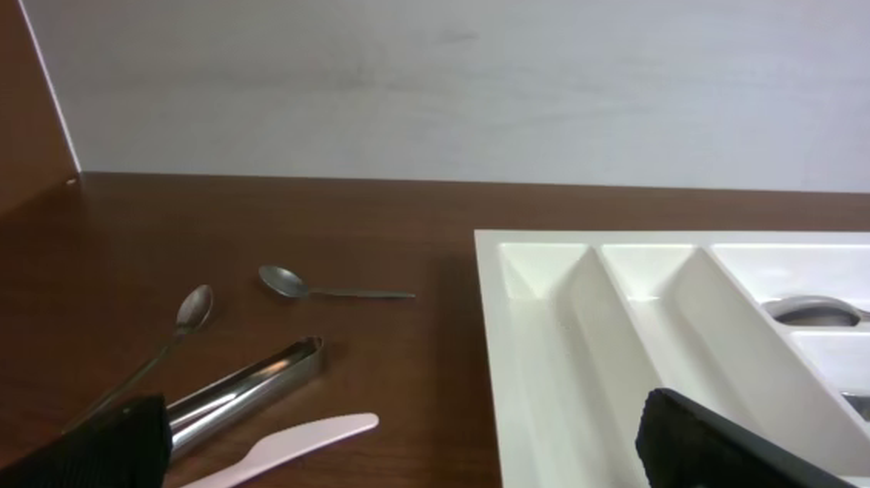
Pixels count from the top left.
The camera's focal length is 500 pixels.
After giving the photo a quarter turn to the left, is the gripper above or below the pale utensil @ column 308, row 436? above
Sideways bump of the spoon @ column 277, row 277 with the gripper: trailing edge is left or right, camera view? right
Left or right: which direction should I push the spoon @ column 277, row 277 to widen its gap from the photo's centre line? left
